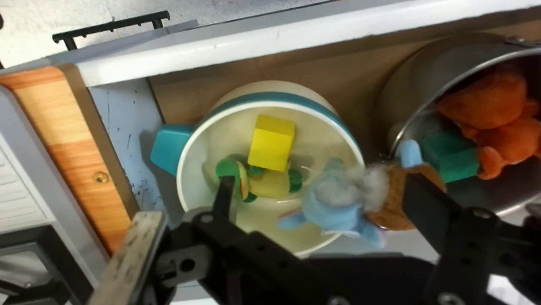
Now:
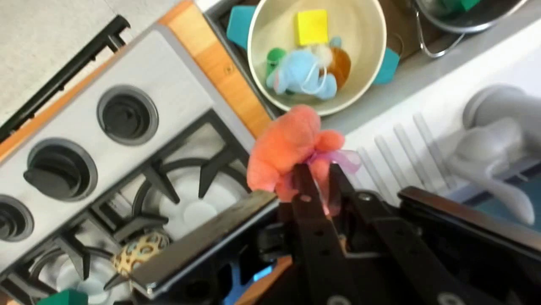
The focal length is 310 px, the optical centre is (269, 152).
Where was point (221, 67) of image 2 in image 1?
[90, 172]
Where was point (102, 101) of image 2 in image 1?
out of view
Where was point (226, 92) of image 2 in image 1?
[89, 202]
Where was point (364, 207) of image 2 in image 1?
on the gripper
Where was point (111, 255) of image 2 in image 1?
out of view
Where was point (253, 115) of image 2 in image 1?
[120, 239]
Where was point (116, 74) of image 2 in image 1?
out of view
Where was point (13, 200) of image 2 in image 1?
out of view
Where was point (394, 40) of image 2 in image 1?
hidden
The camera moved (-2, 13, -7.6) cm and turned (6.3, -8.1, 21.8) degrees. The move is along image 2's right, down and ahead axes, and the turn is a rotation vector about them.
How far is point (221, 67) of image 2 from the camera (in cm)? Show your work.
In image 1: (90, 172)
Lens distortion: small
Without the rotation = (90, 172) rotated by (-6.3, 8.1, -21.8) degrees = (165, 258)
Disparity in y = 258 - 67 = 191 px
Pixels from centre = 258 - 152 = 106 px
Depth = (focal length × move down - pixels from centre × move ahead) / disparity = (310 × 13 - 106 × (-7.6)) / 191 = (4030 - (-805.6)) / 191 = 4835.6 / 191 = 25.3 cm
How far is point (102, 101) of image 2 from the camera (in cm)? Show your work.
In image 1: out of view, so can't triangulate
Estimated depth ≈ 24.6 cm
